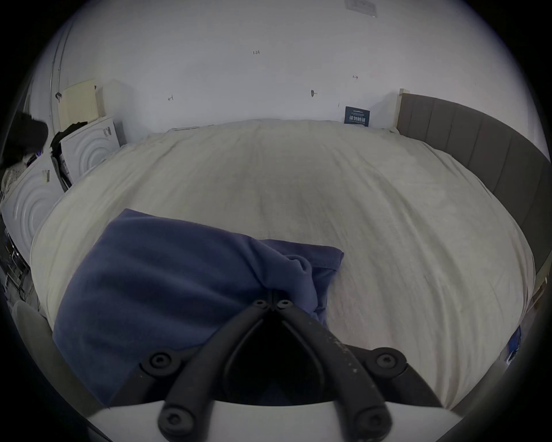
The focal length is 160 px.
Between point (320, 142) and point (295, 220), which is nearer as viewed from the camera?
point (295, 220)

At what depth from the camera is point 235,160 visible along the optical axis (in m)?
0.30

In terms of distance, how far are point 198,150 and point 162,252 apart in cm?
35.0

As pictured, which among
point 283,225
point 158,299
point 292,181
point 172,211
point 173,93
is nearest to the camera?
point 158,299

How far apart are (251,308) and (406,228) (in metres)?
0.20

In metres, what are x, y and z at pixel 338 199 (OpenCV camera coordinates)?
(0.083, -0.029, 0.206)

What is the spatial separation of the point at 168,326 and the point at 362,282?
6.42 inches

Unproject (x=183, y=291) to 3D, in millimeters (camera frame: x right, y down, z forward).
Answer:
(-73, 55, 107)

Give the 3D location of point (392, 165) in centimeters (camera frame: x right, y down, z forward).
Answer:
(26.5, -12.8, 29.8)

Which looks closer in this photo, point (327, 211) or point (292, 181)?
point (327, 211)

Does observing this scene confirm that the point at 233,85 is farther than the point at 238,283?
Yes

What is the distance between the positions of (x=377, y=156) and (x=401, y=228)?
0.839 ft

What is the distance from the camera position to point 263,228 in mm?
173

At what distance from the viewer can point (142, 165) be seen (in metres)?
0.34

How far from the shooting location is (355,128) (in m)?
0.67

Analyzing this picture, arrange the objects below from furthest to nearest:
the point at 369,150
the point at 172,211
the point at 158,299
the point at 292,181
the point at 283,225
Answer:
the point at 369,150 > the point at 292,181 > the point at 172,211 > the point at 283,225 > the point at 158,299

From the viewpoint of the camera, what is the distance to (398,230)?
16.3cm

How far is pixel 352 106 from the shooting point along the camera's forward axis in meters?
0.81

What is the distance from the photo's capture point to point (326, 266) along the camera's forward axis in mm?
126

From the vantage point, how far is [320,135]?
1.515ft

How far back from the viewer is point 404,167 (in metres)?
0.30

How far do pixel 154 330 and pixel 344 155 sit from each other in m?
0.41

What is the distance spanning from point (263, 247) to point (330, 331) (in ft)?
0.27
